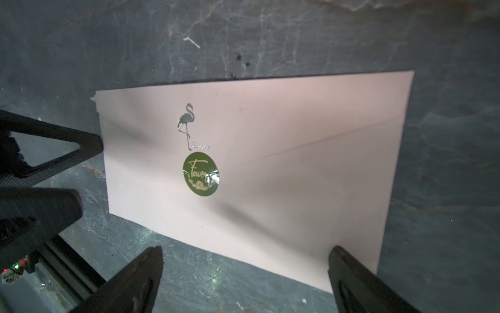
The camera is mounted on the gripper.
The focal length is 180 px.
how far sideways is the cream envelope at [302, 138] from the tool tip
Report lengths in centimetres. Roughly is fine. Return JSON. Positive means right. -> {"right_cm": 3}
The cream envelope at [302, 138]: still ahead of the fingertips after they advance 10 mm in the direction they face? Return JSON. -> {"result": true}
